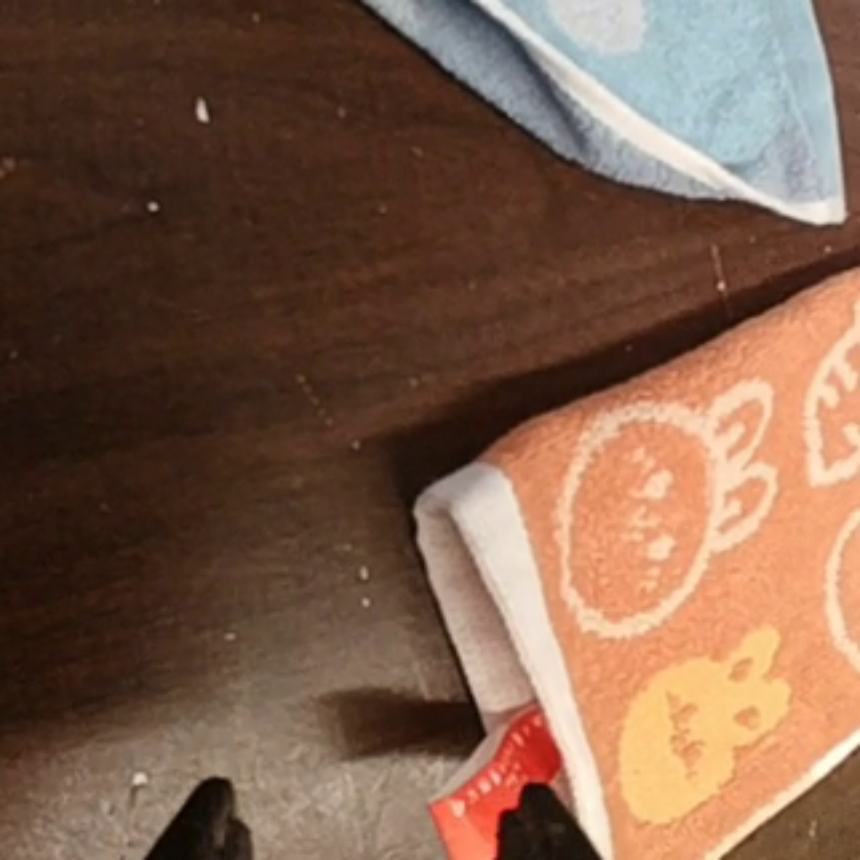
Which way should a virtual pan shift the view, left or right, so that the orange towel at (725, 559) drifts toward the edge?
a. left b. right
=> a
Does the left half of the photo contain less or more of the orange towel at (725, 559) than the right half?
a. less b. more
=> a
